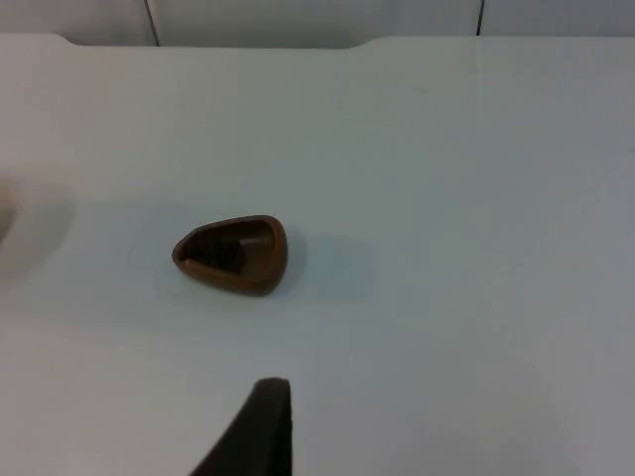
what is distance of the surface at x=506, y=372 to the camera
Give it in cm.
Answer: 42.7 centimetres
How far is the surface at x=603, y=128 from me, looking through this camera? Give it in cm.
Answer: 59.2 centimetres
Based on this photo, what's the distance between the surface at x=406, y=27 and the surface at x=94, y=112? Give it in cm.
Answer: 36.8 centimetres
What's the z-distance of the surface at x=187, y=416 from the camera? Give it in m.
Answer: 0.420 metres
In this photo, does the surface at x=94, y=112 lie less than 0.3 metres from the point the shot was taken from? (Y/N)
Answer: N
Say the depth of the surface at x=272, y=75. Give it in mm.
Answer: 688 millimetres
